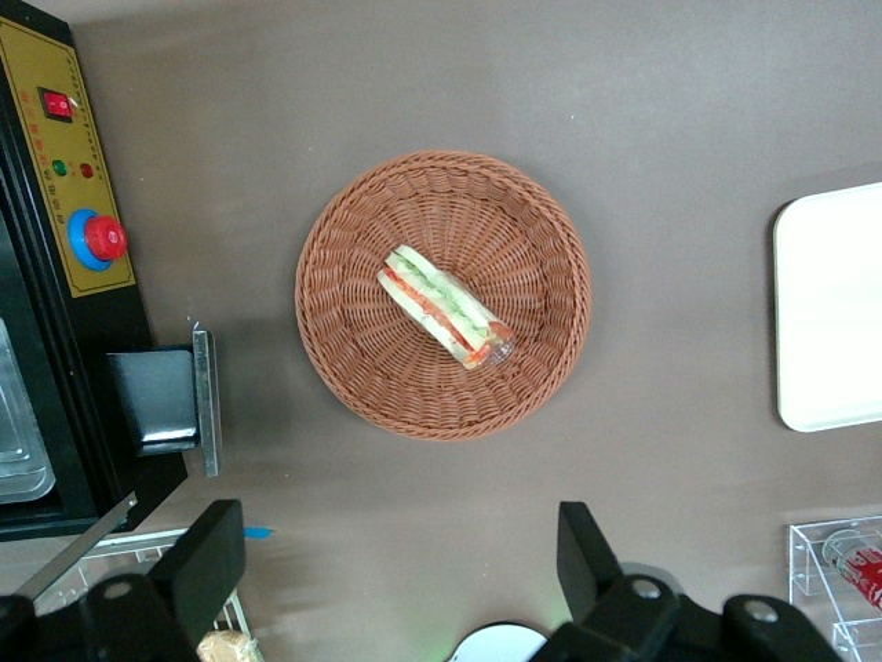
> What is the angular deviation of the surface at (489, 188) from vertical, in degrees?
29°
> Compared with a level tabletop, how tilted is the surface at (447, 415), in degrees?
55°
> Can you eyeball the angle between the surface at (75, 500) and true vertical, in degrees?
86°
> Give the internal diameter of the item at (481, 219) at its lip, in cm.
27 centimetres
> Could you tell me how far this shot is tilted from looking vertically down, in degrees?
15°
